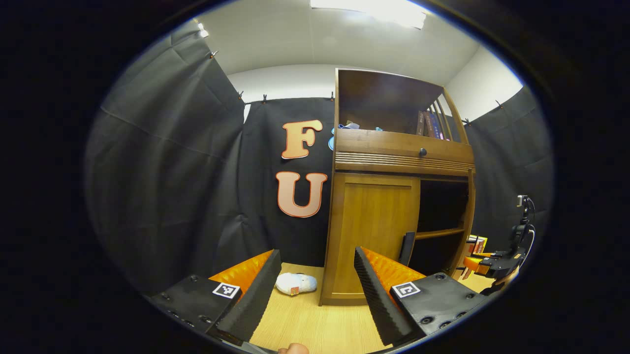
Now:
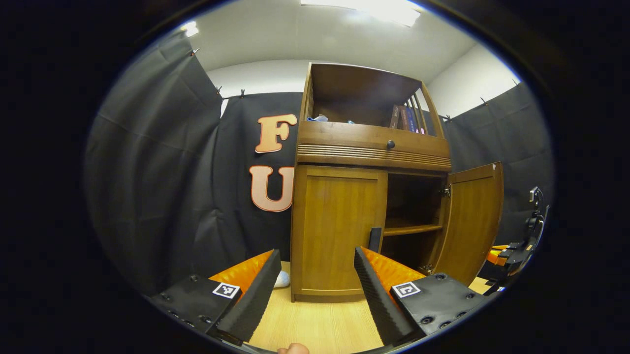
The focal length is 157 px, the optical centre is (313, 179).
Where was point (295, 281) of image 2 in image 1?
[326, 286]
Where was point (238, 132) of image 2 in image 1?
[263, 138]
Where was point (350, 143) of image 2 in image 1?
[385, 151]
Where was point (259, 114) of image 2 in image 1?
[283, 120]
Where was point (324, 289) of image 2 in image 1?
[354, 293]
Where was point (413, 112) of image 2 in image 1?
[436, 117]
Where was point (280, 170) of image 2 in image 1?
[308, 176]
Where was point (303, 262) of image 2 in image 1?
[338, 267]
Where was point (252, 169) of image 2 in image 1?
[278, 175]
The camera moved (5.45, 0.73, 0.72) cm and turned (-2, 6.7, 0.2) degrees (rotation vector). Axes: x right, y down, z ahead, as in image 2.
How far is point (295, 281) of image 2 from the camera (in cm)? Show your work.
Match in image 1: (326, 286)
Lens distortion: too large to triangulate
Depth by eye ≈ 40.2 cm
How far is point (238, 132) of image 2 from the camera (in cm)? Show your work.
Match in image 1: (263, 138)
Lens distortion: too large to triangulate
Depth by eye ≈ 98.2 cm
